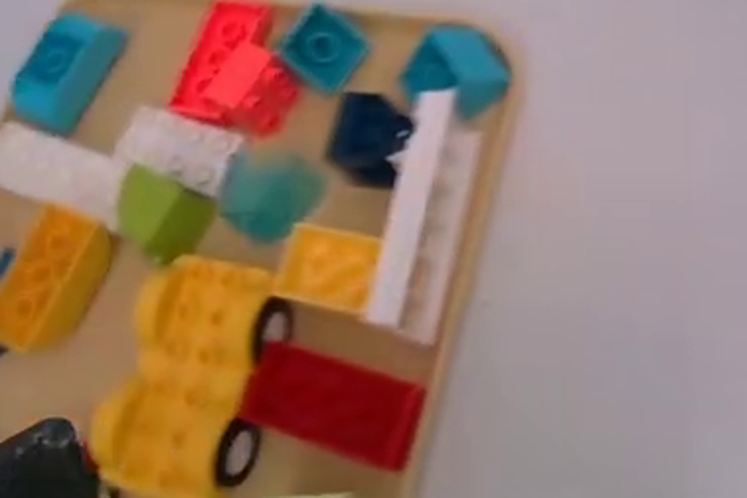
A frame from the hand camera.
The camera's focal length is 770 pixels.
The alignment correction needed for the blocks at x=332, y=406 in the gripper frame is 4.6cm left and 13.1cm down.
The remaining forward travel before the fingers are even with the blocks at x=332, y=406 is 15.6cm.
